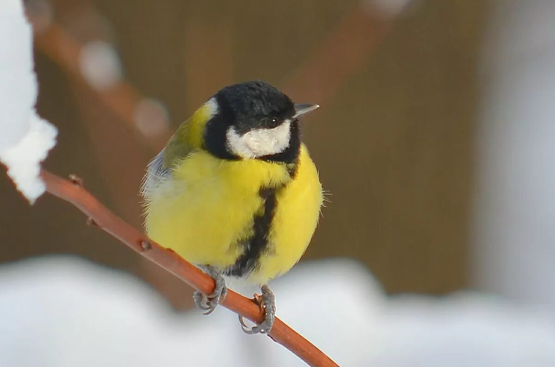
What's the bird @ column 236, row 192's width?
about 2.6 in

